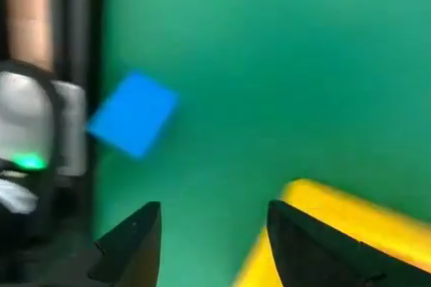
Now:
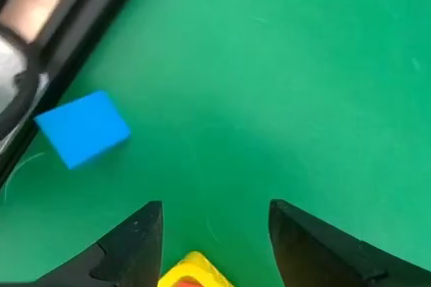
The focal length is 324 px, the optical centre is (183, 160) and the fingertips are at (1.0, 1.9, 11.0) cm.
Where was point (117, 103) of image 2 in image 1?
[153, 74]
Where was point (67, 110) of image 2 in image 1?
[110, 110]
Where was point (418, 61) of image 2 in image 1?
out of view
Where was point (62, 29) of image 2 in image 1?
[66, 29]
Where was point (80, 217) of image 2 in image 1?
[171, 195]
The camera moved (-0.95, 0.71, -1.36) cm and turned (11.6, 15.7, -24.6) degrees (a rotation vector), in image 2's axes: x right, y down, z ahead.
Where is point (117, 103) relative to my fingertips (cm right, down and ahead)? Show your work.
Same point in image 1: (153, 74)
Lens distortion: small
Corrected for the turn = (153, 74) rotated by (-11.6, -15.7, 24.6) degrees = (90, 114)
Parallax in x = 90 - 117 = -27 px
Pixels from centre = 90 - 183 = -93 px
Depth = (focal length × move right - pixels from centre × move ahead) / parallax = (324 × (-0.95) - (-93) × (-1.36)) / (-27) = (-307.8 - 126.48) / (-27) = -434.28 / (-27) = 16.1 cm
Right of the camera = (x - centre x) × depth / focal length = (117 - 183) × 16.1 / 324 = -3.3 cm
Down from the camera = (y - centre y) × depth / focal length = (103 - 160) × 16.1 / 324 = -2.8 cm
From the fingertips = (right, down, depth) - fingertips = (-3.3, -2.8, 16.1) - (1.0, 1.9, 11.0) = (-4.3, -4.7, 5.1) cm
Would the fingertips close on that exact spot? no
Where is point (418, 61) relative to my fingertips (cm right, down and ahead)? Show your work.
Same point in image 1: out of view, so can't triangulate
Depth by eye ≈ 15.3 cm
Right of the camera ≈ 11.3 cm
Down from the camera ≈ -4.8 cm
From the fingertips = (right, down, depth) - fingertips = (11.3, -4.8, 15.3) - (1.0, 1.9, 11.0) = (10.3, -6.7, 4.3) cm
Would the fingertips close on that exact spot? no
